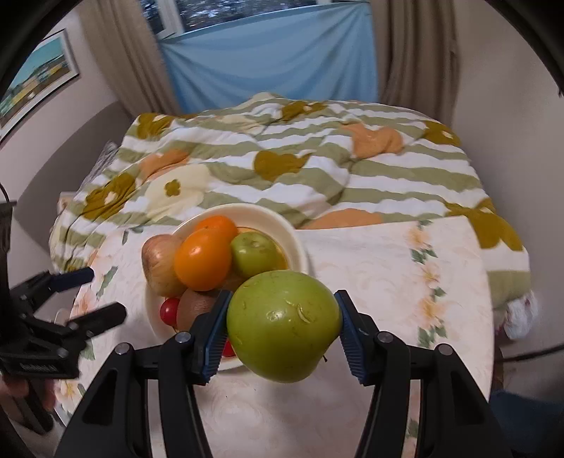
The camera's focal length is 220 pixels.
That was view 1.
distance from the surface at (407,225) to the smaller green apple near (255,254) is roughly 20 centimetres
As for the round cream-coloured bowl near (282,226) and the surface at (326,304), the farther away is the round cream-coloured bowl near (282,226).
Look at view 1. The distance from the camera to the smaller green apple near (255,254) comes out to 20 centimetres.
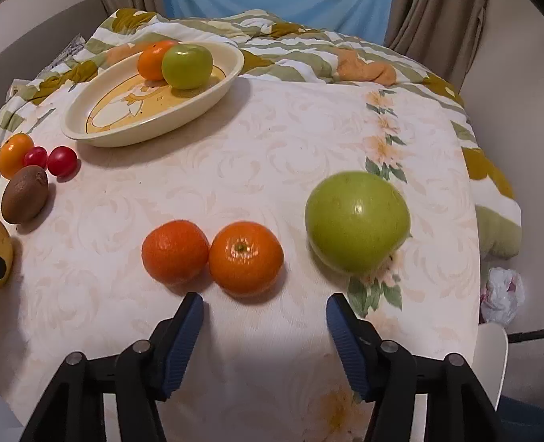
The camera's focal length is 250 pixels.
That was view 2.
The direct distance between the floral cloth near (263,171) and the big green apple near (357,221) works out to 9 centimetres.
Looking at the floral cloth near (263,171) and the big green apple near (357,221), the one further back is the floral cloth.
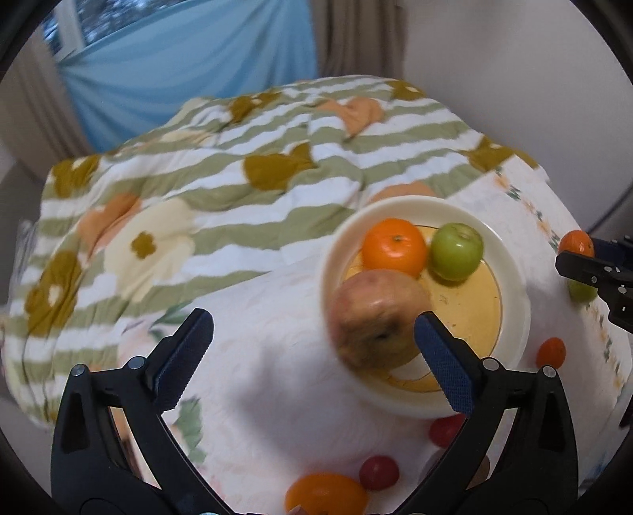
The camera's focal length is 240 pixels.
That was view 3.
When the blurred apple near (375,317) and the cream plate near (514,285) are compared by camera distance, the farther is the cream plate.
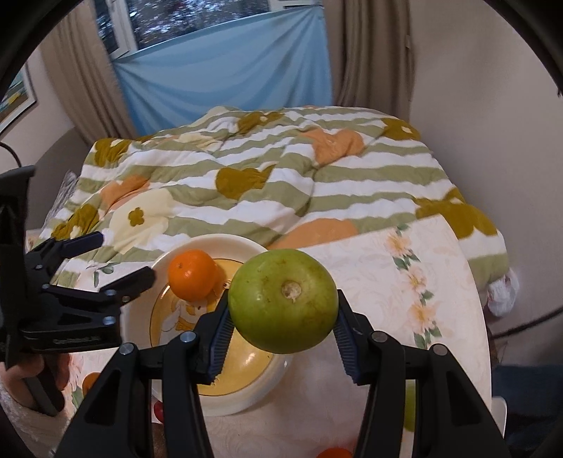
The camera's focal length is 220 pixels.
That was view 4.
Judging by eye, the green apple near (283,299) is 8 centimetres from the camera.
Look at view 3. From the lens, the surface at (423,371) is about 16 centimetres away.
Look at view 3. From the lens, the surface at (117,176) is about 50 centimetres away.
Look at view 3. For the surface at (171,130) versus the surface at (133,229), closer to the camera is the surface at (133,229).
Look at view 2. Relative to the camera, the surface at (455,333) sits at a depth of 10 centimetres.
